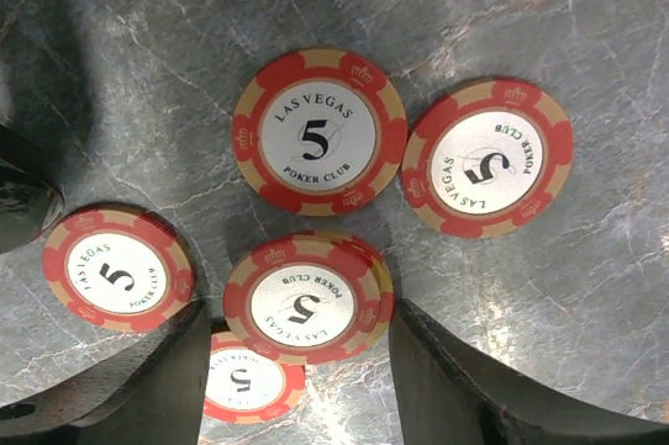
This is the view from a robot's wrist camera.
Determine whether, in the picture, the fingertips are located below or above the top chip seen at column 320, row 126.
below
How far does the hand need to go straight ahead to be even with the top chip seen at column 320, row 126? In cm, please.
1.6cm
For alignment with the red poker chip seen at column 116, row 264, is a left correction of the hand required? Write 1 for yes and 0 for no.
1
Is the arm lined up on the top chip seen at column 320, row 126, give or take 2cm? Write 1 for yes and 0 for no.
0
